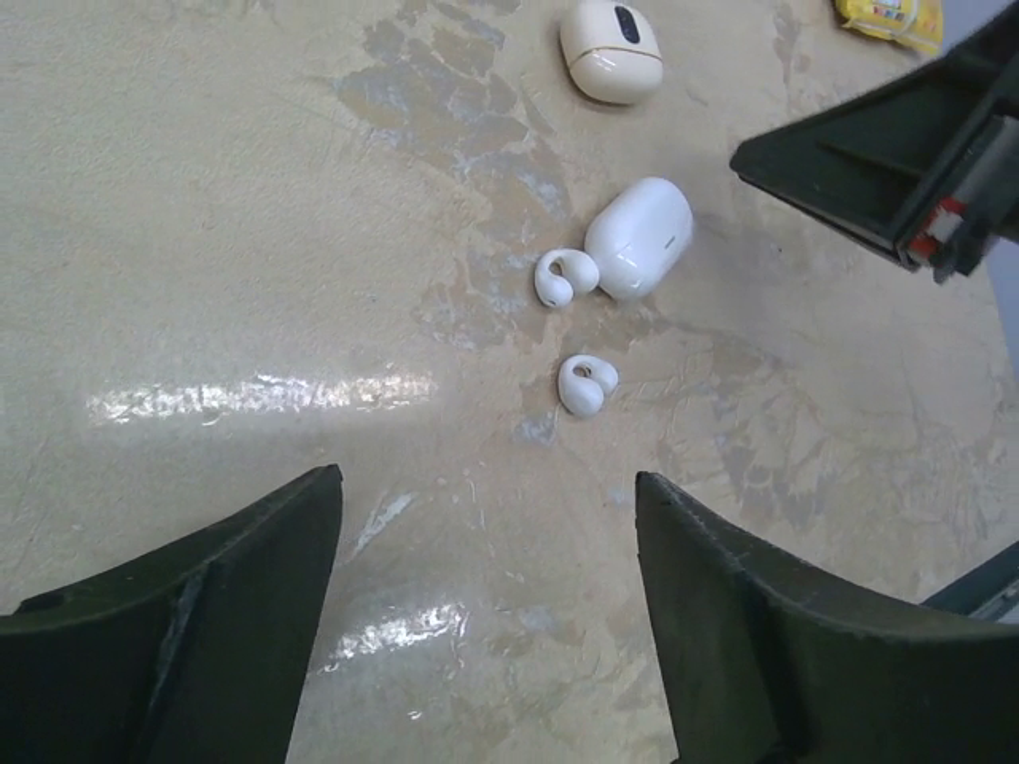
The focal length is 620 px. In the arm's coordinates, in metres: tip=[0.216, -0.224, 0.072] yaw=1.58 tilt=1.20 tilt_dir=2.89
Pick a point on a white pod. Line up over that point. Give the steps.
White pod: pixel (589, 378)
Spot straight below the gripper: (384, 507)
Error right in the picture ≈ 0.082 m
Error up in the picture ≈ 0.055 m
Picture right, in the arm's axes = (cos(yaw), sin(yaw)) = (cos(1.58), sin(1.58)) = (-0.009, 1.000)
Picture up, in the arm's axes = (-sin(yaw), cos(yaw)) = (-1.000, -0.009)
Move = error right * picture right + error up * picture up = 0.082 * (-0.009, 1.000) + 0.055 * (-1.000, -0.009) = (-0.056, 0.082) m
Target = tip + move = (0.216, -0.224) + (-0.056, 0.082) = (0.160, -0.142) m
Length of the move = sqrt((-0.056)^2 + 0.082^2) = 0.099 m
Lined up before moving (within 0.02 m)? 0.099 >= 0.02, so no
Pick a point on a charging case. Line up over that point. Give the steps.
Charging case: pixel (610, 46)
Spot straight below the gripper: (384, 507)
Error right in the picture ≈ 0.080 m
Error up in the picture ≈ 0.200 m
Picture right, in the arm's axes = (cos(yaw), sin(yaw)) = (cos(1.58), sin(1.58)) = (-0.009, 1.000)
Picture up, in the arm's axes = (-sin(yaw), cos(yaw)) = (-1.000, -0.009)
Move = error right * picture right + error up * picture up = 0.080 * (-0.009, 1.000) + 0.200 * (-1.000, -0.009) = (-0.201, 0.078) m
Target = tip + move = (0.216, -0.224) + (-0.201, 0.078) = (0.015, -0.146) m
Length of the move = sqrt((-0.201)^2 + 0.078^2) = 0.216 m
Lined up before moving (within 0.02 m)? 0.216 >= 0.02, so no
